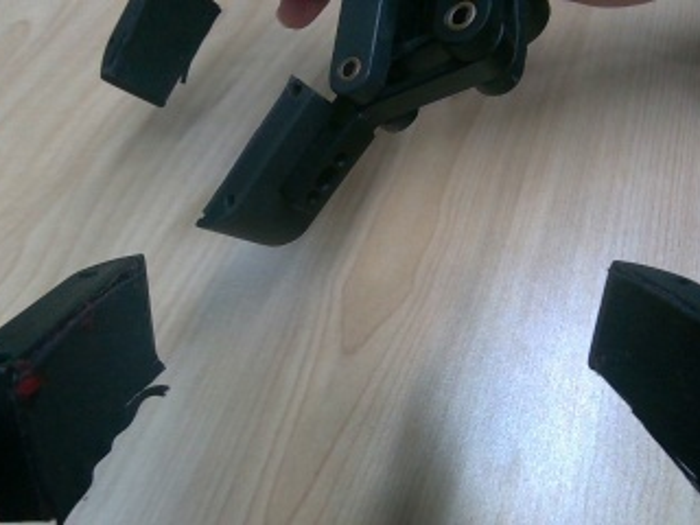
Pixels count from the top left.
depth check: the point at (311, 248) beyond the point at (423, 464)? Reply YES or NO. YES
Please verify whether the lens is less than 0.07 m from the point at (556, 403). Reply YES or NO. NO
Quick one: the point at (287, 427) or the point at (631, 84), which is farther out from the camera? the point at (631, 84)
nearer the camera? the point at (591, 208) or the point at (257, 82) the point at (591, 208)
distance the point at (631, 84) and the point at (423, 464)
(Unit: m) 0.196 m
